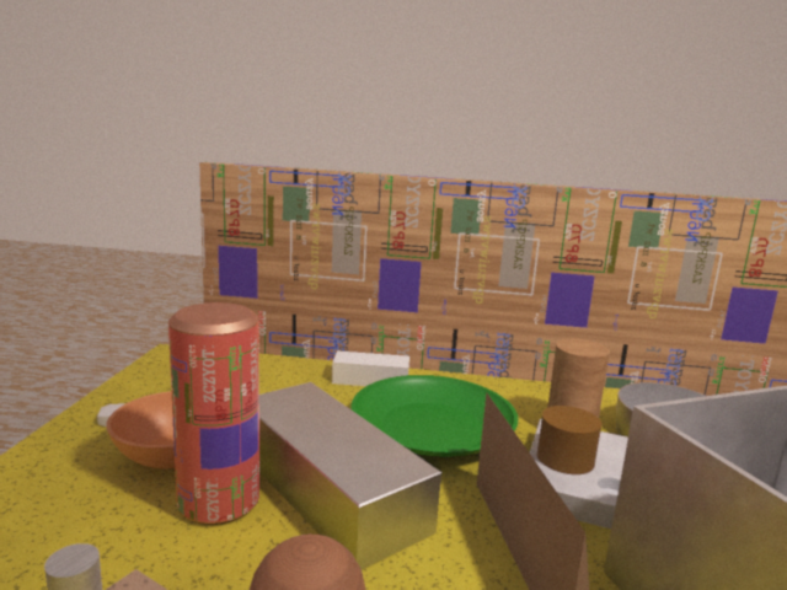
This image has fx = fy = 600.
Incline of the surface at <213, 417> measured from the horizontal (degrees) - 90 degrees
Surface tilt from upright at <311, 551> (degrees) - 85 degrees
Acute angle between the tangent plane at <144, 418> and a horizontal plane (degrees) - 59 degrees
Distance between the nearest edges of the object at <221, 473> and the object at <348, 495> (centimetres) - 1.2 centimetres
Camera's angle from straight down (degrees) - 74 degrees
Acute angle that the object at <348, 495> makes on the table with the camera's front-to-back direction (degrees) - 39 degrees
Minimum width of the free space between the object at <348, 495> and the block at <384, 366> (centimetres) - 9.8 centimetres
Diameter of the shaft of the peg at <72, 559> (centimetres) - 1.9 centimetres
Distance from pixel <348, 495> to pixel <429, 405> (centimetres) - 22.1 centimetres
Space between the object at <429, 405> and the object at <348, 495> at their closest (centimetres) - 2.0 centimetres
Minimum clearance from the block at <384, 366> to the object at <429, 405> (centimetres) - 1.0 centimetres
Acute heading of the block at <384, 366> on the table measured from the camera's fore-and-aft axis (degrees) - 88 degrees
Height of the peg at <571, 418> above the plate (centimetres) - 3.3 centimetres
